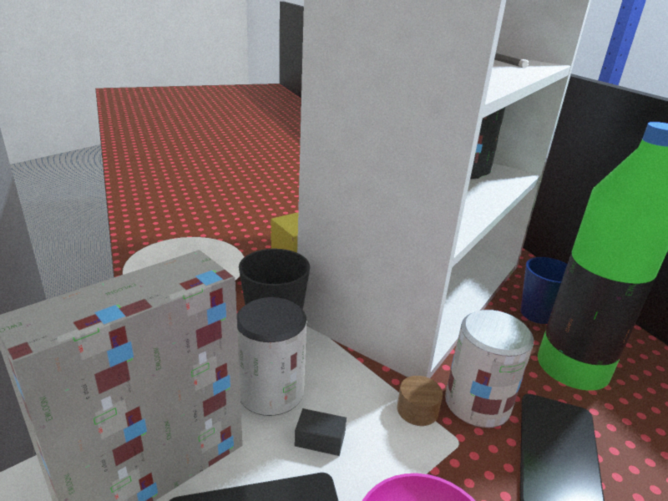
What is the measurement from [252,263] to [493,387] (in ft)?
1.024

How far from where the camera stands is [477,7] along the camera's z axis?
16.18 inches

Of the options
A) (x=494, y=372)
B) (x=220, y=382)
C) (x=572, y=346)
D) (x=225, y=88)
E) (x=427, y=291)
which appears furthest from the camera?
(x=225, y=88)

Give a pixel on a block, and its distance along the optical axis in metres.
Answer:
(320,432), 0.499 metres

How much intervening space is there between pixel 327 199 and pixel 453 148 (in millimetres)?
167

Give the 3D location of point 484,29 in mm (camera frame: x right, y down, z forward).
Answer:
(124, -182, 414)

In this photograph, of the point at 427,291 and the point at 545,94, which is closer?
the point at 427,291

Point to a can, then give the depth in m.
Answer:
(271, 355), 0.500 m

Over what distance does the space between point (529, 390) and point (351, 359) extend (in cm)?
21.8

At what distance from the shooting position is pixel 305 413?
0.519m

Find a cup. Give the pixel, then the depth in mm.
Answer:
(541, 288), 691 mm

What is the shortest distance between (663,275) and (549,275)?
0.475 ft

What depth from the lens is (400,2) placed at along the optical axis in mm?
446

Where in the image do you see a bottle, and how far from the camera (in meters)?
(610,268), 0.534 meters

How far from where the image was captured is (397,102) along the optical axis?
19.03 inches

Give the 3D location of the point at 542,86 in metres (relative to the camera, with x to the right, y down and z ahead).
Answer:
(0.248, -0.195, 0.598)

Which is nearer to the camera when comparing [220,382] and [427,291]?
[220,382]

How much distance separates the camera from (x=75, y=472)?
379mm

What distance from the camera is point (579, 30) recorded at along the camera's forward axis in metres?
0.670

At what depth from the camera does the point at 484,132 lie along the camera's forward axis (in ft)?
2.285

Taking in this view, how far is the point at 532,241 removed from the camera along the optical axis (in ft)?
2.974
